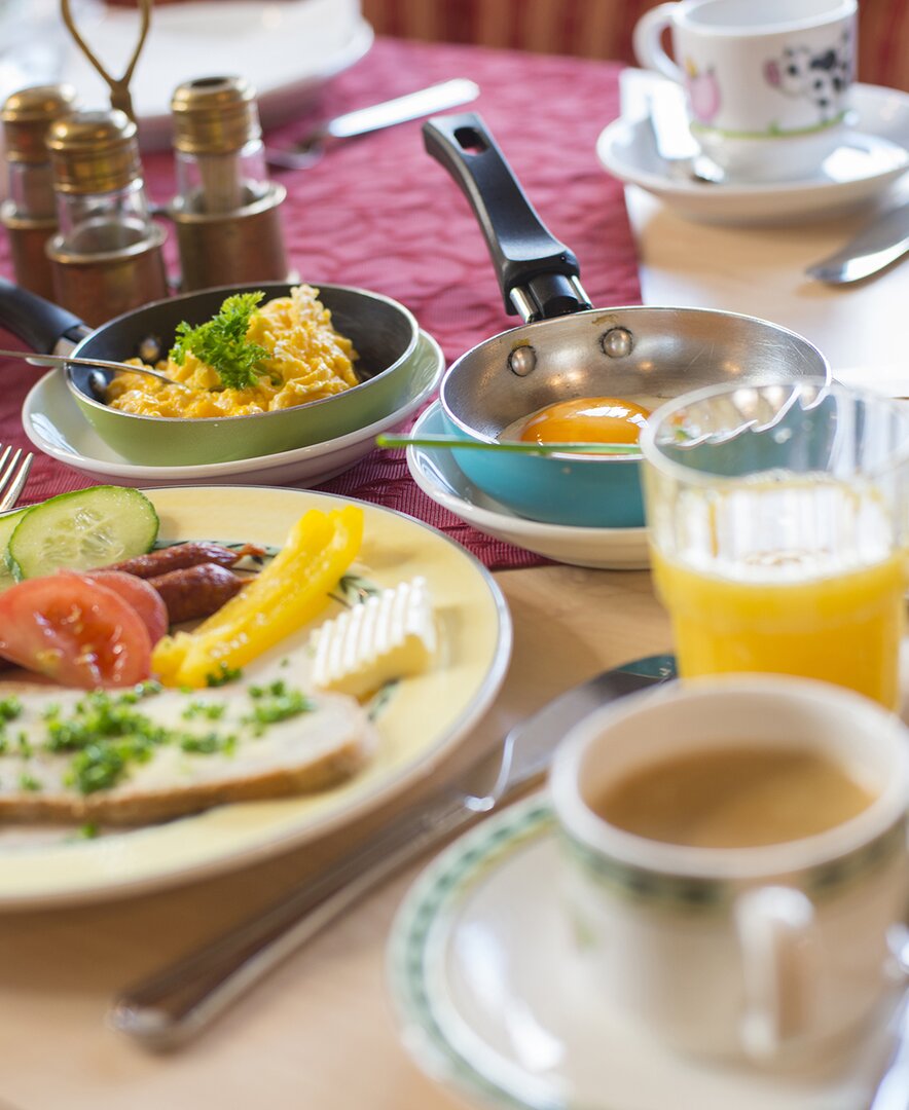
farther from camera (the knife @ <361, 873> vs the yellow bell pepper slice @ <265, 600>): yellow bell pepper slice
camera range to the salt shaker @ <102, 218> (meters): 0.850
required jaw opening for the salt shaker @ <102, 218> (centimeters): 3.8
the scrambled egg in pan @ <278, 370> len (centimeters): 8.7
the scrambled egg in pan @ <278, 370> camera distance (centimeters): 72.0
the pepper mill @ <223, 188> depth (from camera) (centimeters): 86.5
